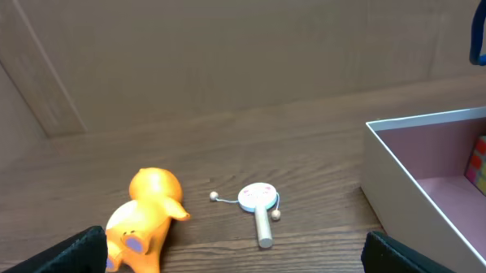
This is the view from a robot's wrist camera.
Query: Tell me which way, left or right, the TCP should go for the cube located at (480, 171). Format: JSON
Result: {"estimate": "right"}
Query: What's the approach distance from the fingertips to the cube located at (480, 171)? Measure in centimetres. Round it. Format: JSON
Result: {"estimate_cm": 18}
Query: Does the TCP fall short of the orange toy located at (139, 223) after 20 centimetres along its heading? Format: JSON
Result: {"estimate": false}
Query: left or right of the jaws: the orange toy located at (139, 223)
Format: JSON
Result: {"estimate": "left"}
